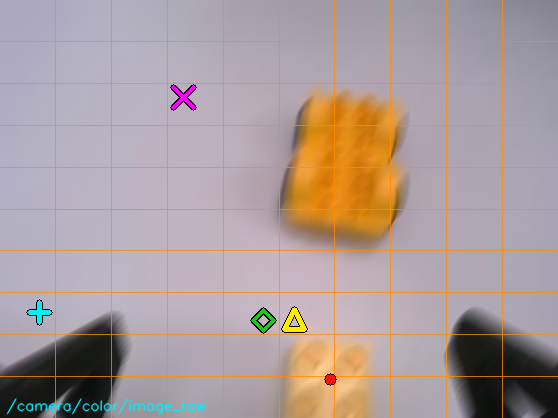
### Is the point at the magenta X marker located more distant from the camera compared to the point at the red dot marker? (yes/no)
Yes

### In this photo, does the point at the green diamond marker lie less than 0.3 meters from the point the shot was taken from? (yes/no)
Yes

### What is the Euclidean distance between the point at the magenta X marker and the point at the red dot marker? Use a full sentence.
The estimated distance from the point at the red dot marker to the point at the magenta X marker is 0.209 meters.

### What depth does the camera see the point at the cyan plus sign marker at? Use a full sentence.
The estimated depth of the point at the cyan plus sign marker from the camera is 0.164 meters.

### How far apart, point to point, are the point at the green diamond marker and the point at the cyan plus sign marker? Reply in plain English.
Straight-line distance, the point at the green diamond marker to the point at the cyan plus sign marker: 0.109 meters.

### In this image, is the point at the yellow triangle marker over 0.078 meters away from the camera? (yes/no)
Yes

